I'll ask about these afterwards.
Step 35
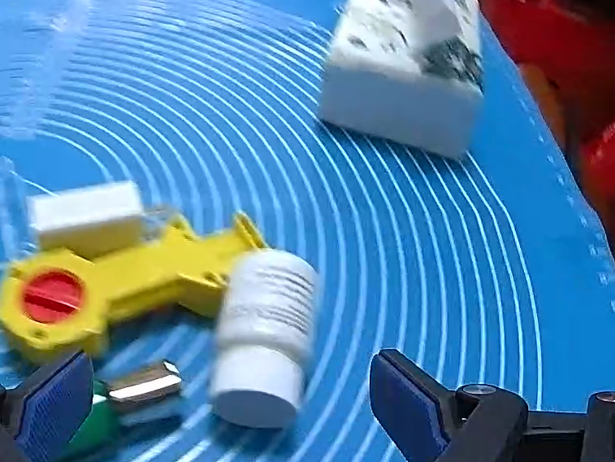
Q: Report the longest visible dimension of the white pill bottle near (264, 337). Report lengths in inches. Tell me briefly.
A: Probably 2.7 in.
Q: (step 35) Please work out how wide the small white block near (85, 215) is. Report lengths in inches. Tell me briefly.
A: Roughly 1.2 in.
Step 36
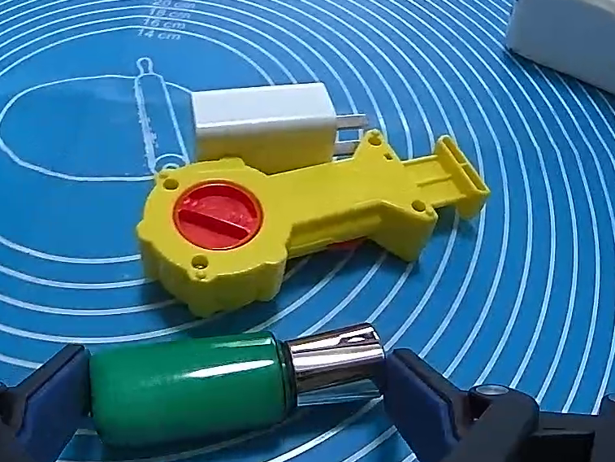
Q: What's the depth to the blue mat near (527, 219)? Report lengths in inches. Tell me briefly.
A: About 8.3 in.
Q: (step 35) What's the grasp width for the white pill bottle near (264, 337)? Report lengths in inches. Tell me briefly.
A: Somewhere near 1.4 in.
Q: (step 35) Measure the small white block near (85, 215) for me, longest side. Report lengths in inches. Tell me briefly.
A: That's around 1.9 in.
